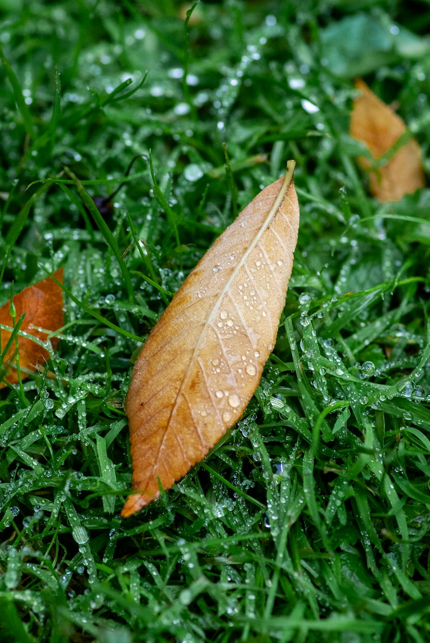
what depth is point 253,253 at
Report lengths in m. 0.136 meters
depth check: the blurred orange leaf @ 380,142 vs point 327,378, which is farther the blurred orange leaf @ 380,142
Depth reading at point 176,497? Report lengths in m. 0.133 meters
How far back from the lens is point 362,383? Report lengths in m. 0.141 meters
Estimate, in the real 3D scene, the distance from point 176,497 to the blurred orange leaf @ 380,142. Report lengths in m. 0.113 meters
